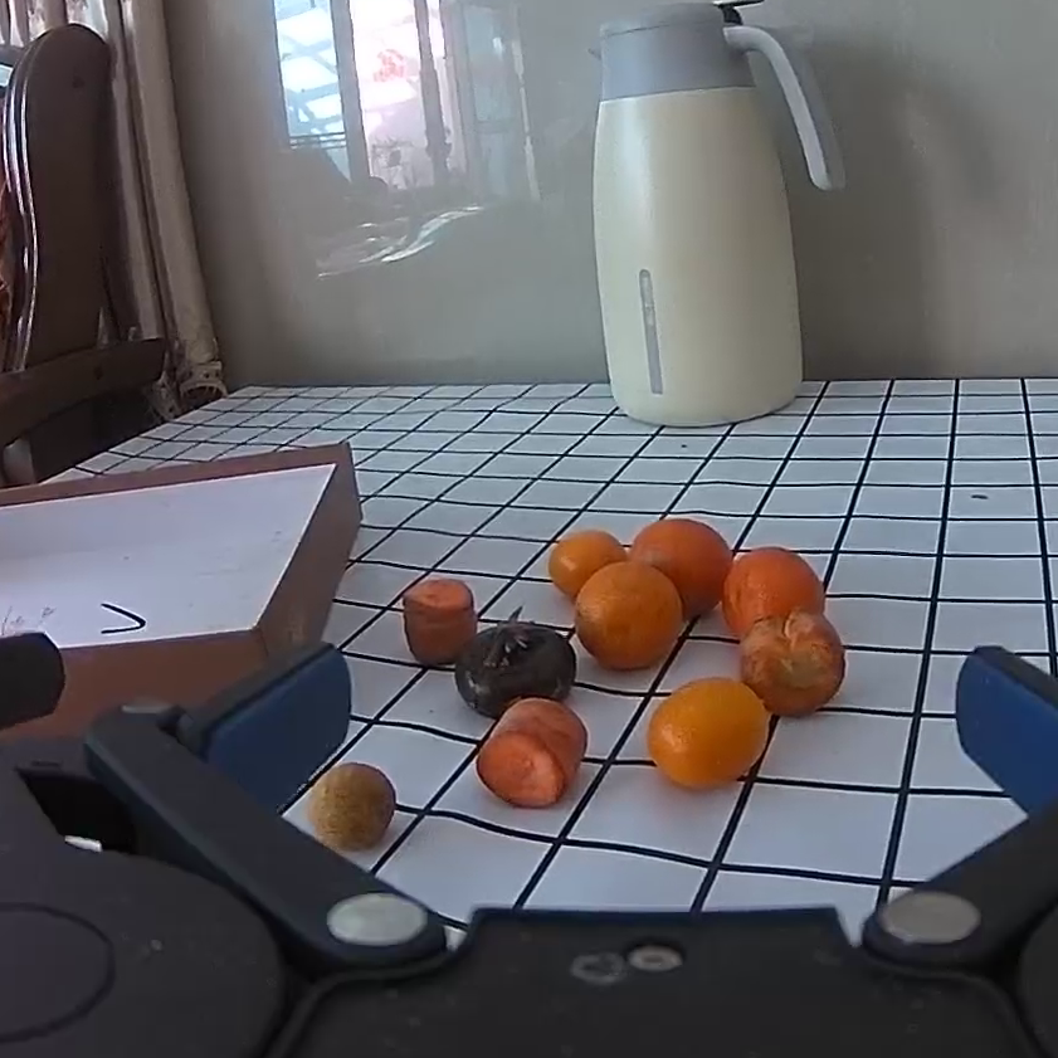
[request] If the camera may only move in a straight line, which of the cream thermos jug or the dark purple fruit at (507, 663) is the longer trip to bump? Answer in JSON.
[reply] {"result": "the cream thermos jug"}
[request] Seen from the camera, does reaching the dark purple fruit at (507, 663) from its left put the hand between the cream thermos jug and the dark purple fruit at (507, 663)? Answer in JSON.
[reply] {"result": "no"}
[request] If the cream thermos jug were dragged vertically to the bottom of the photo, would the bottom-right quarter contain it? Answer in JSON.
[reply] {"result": "yes"}
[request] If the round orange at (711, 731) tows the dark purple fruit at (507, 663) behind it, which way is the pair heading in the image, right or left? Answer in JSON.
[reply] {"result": "right"}
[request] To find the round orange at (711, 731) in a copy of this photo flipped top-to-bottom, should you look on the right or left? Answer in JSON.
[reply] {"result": "right"}
